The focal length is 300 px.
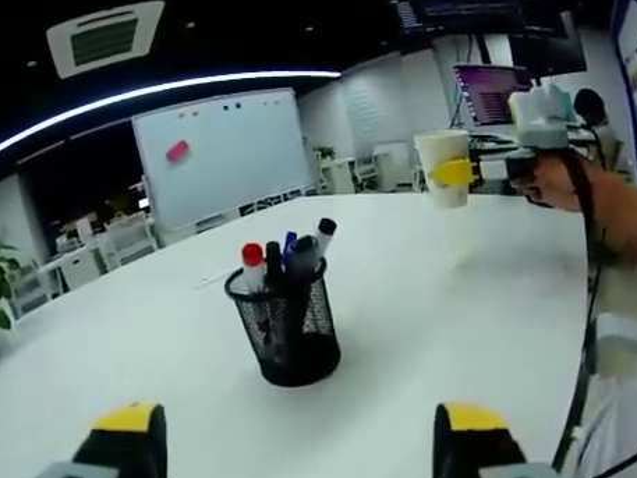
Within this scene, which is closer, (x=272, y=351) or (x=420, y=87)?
(x=272, y=351)

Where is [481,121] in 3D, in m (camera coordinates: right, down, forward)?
(0.501, -0.368, 0.753)

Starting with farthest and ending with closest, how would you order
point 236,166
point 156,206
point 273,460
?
point 236,166 → point 156,206 → point 273,460

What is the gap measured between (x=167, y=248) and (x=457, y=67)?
119.2 cm

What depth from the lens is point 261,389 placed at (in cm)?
24.4

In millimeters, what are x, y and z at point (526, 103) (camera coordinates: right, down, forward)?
(236, -159, 246)

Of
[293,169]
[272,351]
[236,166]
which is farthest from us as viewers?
[293,169]

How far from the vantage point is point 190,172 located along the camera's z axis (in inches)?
50.02

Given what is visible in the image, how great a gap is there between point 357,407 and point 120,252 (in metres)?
3.360

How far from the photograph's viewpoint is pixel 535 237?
40.7cm

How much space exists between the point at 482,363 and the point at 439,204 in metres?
0.217

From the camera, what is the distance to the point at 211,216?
1350 millimetres

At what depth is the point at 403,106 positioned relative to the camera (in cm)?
486.1

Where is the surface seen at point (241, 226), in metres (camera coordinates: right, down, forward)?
(-0.276, -0.048, 1.039)

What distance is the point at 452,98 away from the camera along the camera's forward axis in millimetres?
4209

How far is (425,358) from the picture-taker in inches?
9.26

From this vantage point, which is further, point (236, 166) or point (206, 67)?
point (206, 67)

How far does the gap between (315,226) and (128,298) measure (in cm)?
50.9

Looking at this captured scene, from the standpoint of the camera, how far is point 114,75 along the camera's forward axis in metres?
2.541

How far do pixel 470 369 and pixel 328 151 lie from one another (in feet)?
15.901

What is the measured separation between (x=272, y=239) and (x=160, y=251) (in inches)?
21.03

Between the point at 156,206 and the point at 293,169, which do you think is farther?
the point at 293,169

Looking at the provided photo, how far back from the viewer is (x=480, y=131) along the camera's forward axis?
755 millimetres
